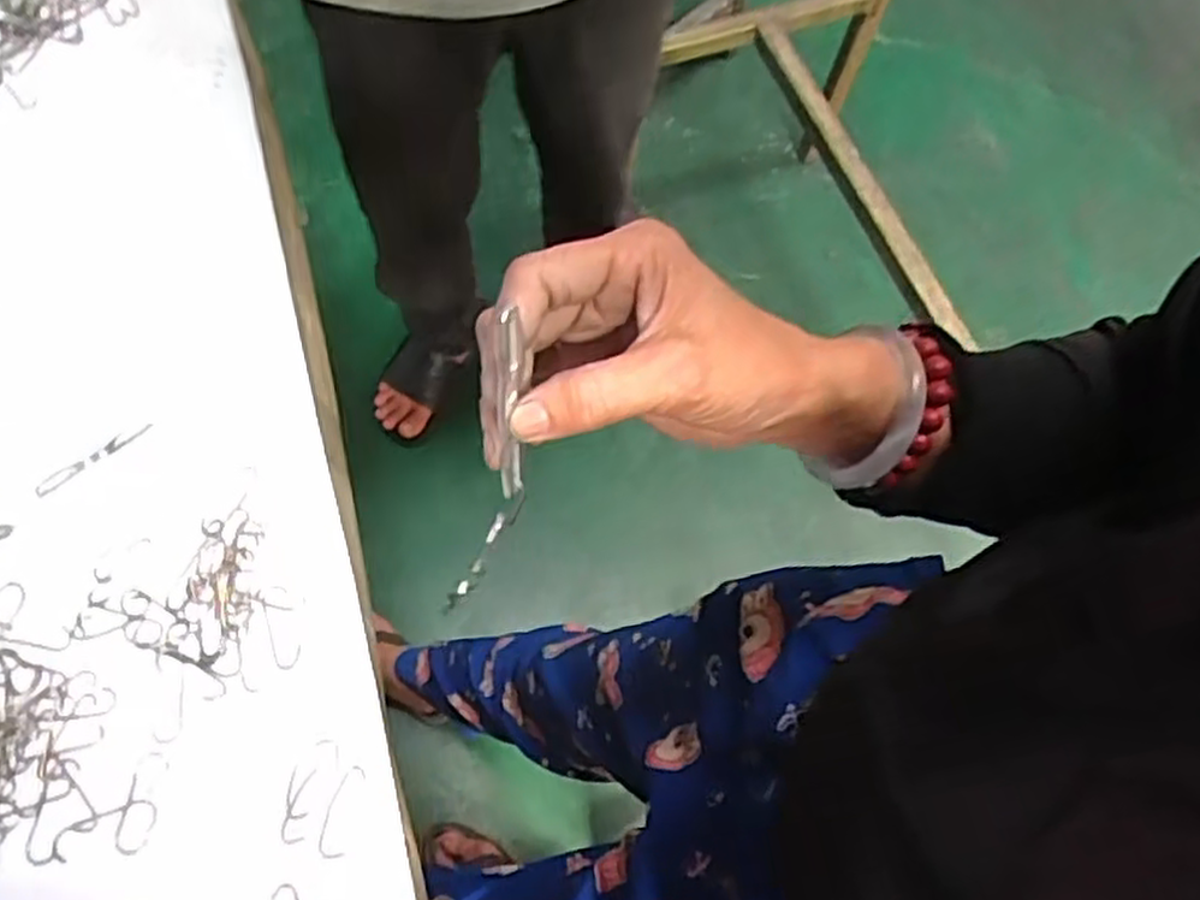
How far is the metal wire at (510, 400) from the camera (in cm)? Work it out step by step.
Opposite edges: (512, 307), (511, 501)
True span ~ 6.0 cm
Span in the image = sqrt((512 - 511)**2 + (501 - 307)**2) = 194 px
Focal length ~ 880 px
Depth = focal length * true span / span in the image = 880 * 6.0 / 194 = 27.2 cm
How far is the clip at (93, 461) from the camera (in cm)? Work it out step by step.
Opposite edges: (34, 493), (149, 424)
True span ~ 7.2 cm
Span in the image = sqrt((149 - 34)**2 + (493 - 424)**2) = 134 px
Depth = focal length * true span / span in the image = 880 * 7.2 / 134 = 47.3 cm
